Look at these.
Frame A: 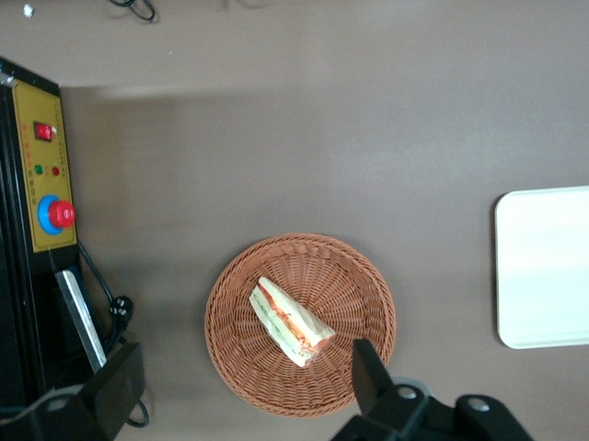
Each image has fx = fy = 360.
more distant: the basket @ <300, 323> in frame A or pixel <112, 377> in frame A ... the basket @ <300, 323> in frame A
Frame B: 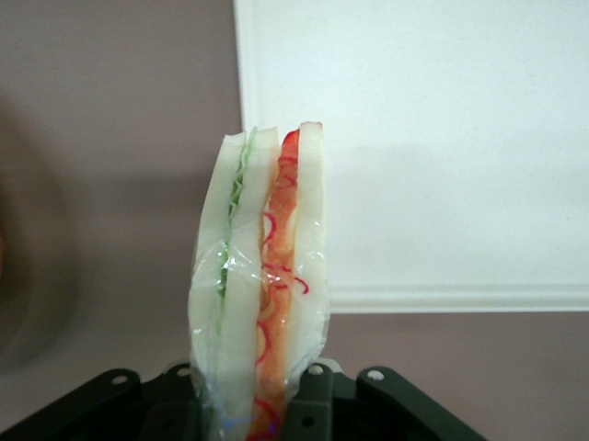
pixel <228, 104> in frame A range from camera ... 23 in
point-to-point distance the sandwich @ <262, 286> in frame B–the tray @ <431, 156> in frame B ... 8 in
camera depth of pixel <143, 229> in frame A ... 23 in
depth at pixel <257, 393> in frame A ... 22 in
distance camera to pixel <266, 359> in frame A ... 23 in
